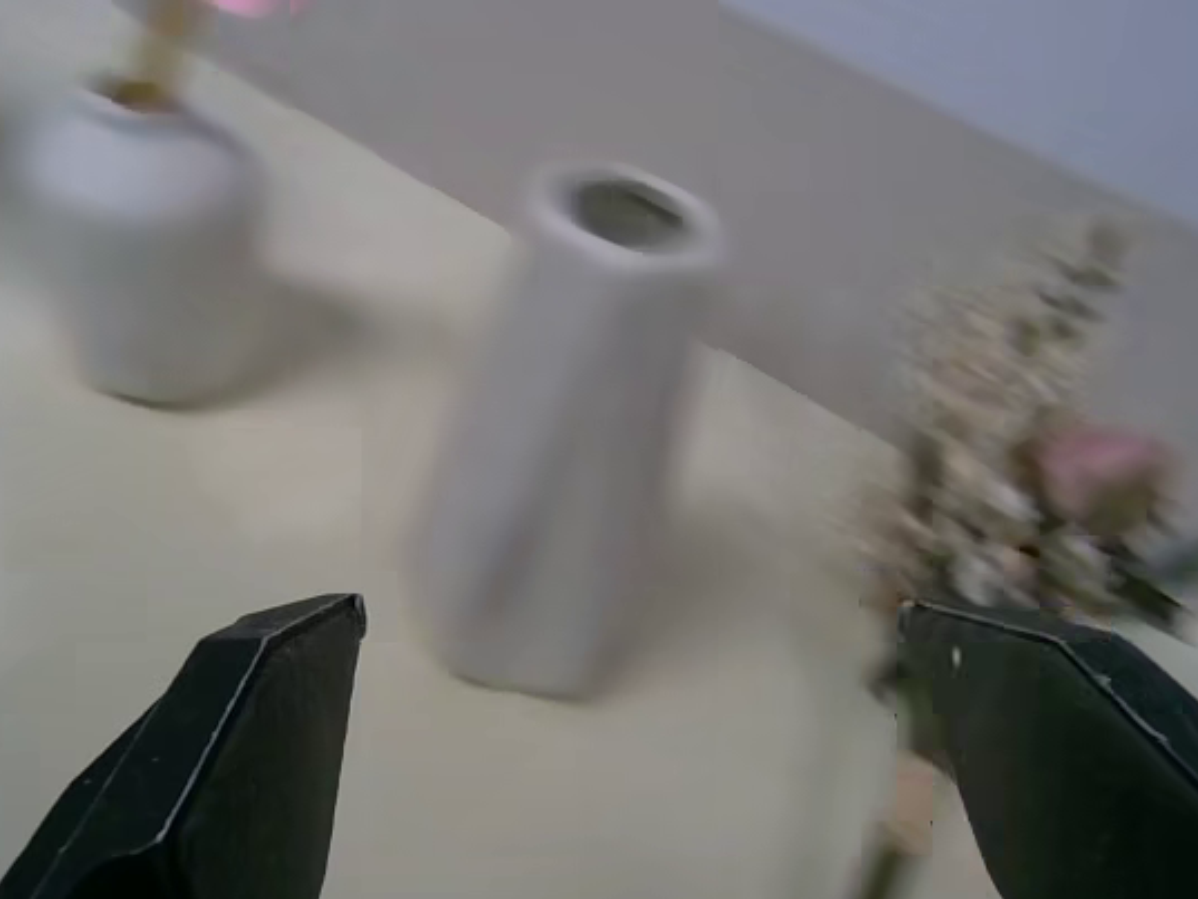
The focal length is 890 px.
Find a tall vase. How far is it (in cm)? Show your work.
Location: (538, 534)
Endpoints: (462, 397), (667, 460)
Size in pixels = √((667 - 462)² + (460 - 397)²) = 214 px
Physical size ≈ 5.6 cm
Distance = focal length × physical size / size in pixels = 890 × 5.6 / 214 = 23.3 cm
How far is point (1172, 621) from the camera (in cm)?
26.3
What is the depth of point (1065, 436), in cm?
28.1
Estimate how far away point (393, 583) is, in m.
0.293
